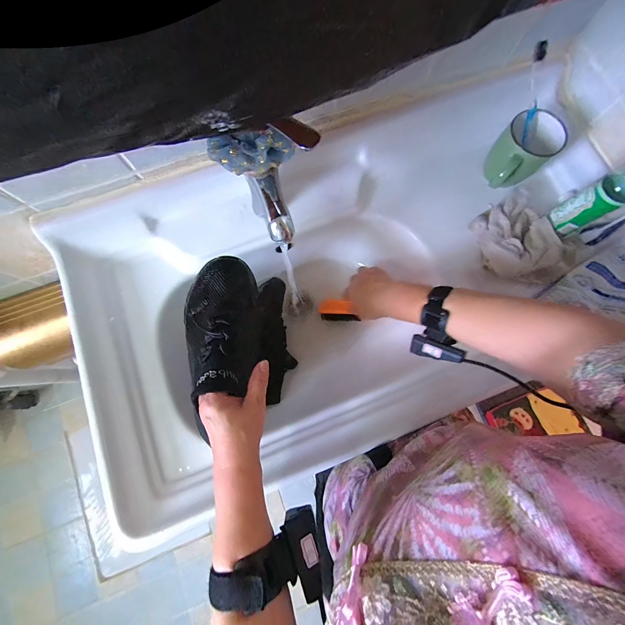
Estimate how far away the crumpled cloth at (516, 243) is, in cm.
46.6
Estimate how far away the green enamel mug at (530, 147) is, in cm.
45.9
